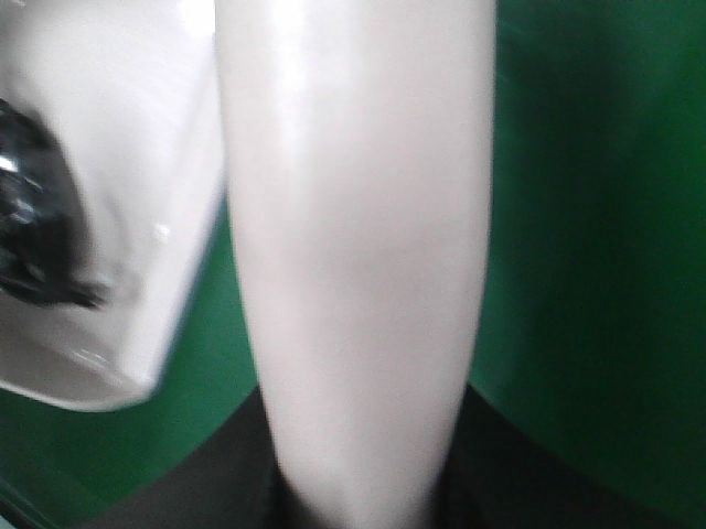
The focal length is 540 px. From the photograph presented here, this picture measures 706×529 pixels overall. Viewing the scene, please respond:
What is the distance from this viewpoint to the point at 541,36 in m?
0.252

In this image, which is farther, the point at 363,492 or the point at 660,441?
the point at 660,441

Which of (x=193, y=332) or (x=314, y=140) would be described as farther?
(x=193, y=332)

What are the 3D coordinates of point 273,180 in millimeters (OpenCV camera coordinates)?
(-11, -9, 72)

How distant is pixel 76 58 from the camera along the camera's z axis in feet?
0.953

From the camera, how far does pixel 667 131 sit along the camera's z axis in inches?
9.50

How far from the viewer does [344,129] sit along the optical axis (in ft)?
0.225

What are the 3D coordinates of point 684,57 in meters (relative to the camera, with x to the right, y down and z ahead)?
(0.141, -0.081, 0.238)

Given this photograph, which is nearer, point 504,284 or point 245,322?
point 504,284

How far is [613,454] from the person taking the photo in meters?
0.255

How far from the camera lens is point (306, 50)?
0.068 metres

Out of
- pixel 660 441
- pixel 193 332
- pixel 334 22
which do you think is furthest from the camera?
pixel 193 332

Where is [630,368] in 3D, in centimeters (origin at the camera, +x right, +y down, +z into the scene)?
(12.5, 5.7, 25.1)

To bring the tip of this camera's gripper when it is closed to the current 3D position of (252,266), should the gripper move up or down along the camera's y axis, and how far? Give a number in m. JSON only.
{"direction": "up", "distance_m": 0.027}

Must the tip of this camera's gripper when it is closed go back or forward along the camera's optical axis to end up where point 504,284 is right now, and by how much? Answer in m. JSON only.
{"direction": "forward", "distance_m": 0.142}

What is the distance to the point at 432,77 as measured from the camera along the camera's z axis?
69 mm

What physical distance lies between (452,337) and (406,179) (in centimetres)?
2.5

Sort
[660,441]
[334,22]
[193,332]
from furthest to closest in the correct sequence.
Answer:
[193,332], [660,441], [334,22]

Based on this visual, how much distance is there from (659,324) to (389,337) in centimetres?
21.6

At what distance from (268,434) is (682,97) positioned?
240 mm

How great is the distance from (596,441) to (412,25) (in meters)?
0.247

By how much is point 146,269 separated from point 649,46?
0.876 ft

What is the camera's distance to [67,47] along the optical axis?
0.956 ft

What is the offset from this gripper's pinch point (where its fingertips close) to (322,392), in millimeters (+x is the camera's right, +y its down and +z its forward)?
(-5, -8, -40)

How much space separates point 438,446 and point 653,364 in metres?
0.213

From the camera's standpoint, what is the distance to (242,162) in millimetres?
74

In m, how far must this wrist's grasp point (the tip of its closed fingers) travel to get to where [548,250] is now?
0.165
